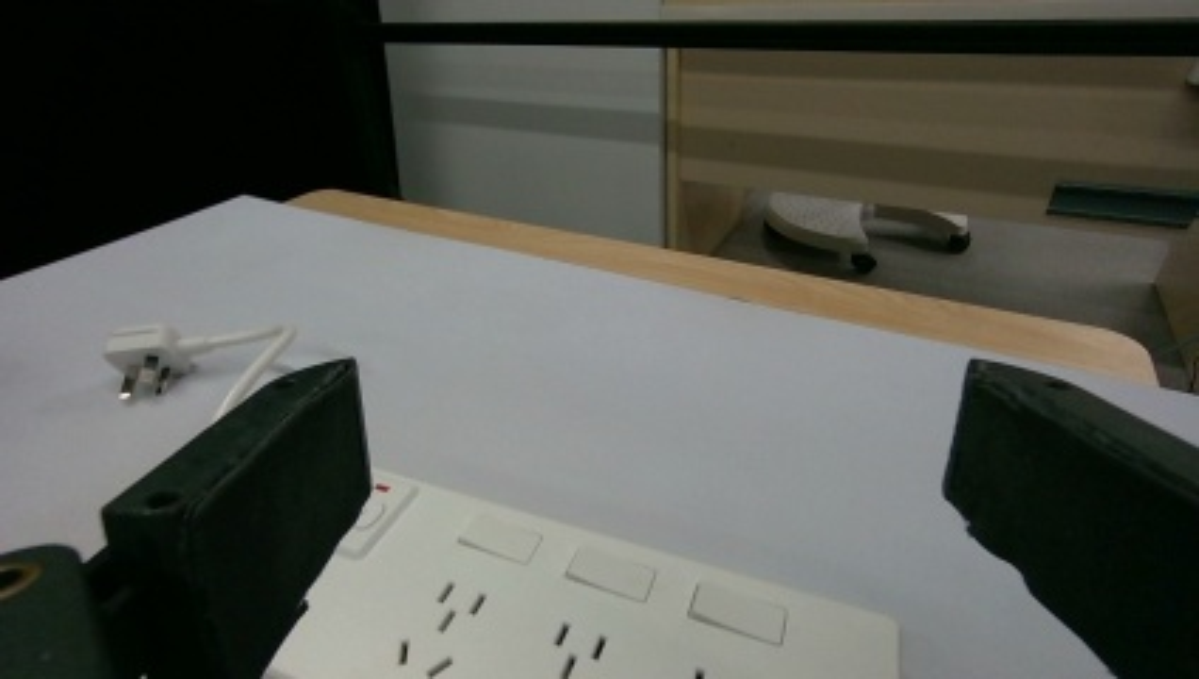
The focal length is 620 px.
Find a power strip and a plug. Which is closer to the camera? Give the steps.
Power strip: pixel (468, 589), depth ≈ 20.9 cm
Plug: pixel (142, 352), depth ≈ 34.8 cm
Depths: 20.9 < 34.8
Answer: power strip
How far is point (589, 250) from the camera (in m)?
0.542
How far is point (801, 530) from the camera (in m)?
0.253
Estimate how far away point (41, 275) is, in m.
0.513
